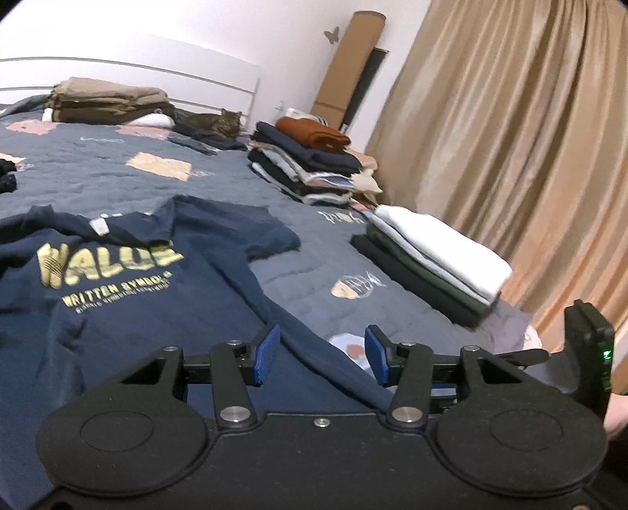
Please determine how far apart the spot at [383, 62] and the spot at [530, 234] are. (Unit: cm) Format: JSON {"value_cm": 150.7}
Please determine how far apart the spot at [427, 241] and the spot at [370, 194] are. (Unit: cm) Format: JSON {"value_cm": 131.5}
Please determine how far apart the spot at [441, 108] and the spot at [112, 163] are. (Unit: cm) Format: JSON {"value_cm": 163.2}
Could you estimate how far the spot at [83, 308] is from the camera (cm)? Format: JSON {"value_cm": 23.2}
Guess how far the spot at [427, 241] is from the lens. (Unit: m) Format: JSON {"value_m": 0.595}
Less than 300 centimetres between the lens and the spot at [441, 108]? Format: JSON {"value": true}
